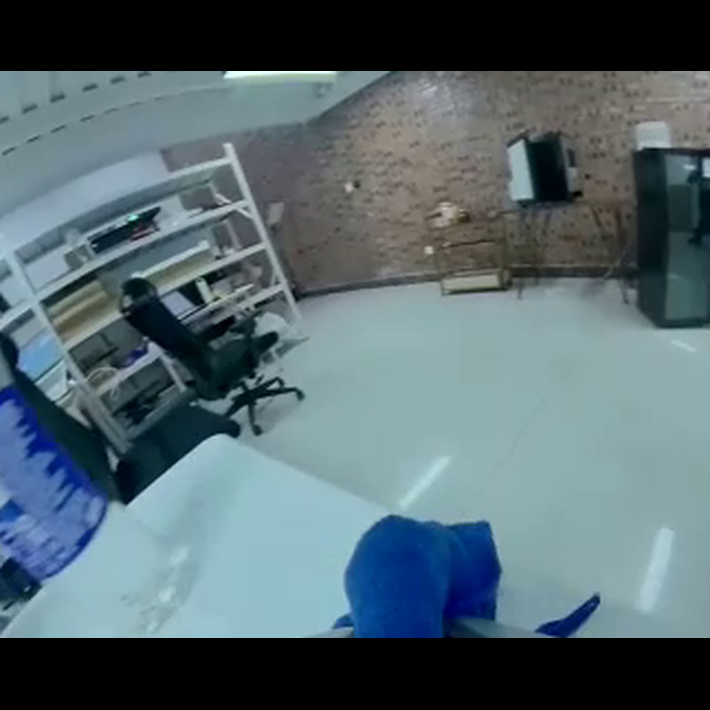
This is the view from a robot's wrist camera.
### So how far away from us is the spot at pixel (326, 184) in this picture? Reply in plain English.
From the lens, the spot at pixel (326, 184) is about 4.88 m away.

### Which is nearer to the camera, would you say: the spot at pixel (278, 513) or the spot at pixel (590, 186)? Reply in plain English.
Weighing the spot at pixel (278, 513) against the spot at pixel (590, 186) for camera distance, the nearer is the spot at pixel (278, 513).

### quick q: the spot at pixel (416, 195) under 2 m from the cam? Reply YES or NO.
NO

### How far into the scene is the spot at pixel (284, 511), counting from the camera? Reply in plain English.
The spot at pixel (284, 511) has a depth from the camera of 0.19 m.

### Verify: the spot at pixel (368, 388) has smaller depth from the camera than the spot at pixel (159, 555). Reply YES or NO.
NO

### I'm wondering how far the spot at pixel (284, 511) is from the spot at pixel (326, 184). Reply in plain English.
The distance from the spot at pixel (326, 184) to the spot at pixel (284, 511) is 5.37 m.

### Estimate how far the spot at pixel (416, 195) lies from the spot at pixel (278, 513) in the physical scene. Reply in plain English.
In the real scene, the spot at pixel (278, 513) and the spot at pixel (416, 195) are separated by 4.51 m, point to point.

